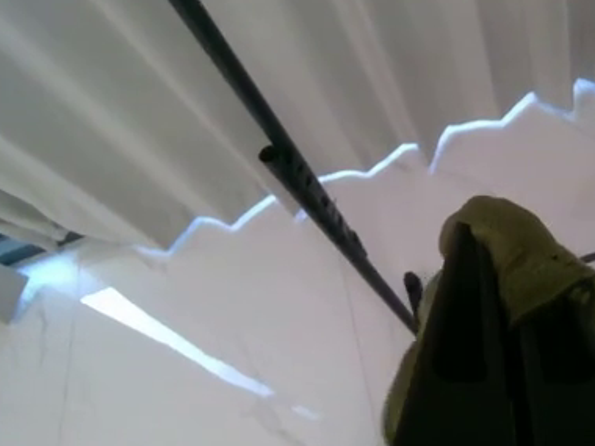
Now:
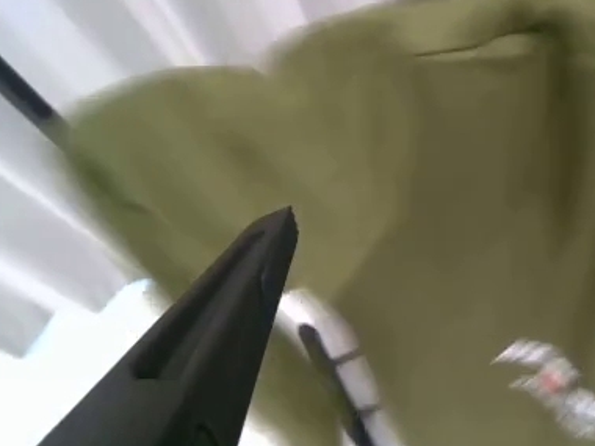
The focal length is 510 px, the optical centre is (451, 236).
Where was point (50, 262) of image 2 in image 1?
[199, 170]
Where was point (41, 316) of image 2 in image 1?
[186, 216]
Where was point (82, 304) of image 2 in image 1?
[217, 211]
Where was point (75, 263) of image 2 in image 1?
[218, 175]
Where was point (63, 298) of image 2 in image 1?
[204, 203]
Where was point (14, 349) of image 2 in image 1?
[162, 241]
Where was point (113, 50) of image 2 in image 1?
out of view
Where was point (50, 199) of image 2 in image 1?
[207, 115]
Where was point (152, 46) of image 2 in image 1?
out of view
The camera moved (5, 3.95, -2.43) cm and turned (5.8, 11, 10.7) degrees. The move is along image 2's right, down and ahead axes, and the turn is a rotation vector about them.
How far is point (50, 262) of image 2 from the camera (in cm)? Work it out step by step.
Same point in image 1: (199, 170)
Lens distortion: too large to triangulate
Estimated depth ≈ 119.7 cm
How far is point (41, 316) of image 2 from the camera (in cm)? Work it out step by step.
Same point in image 1: (186, 216)
Lens distortion: too large to triangulate
Estimated depth ≈ 130.9 cm
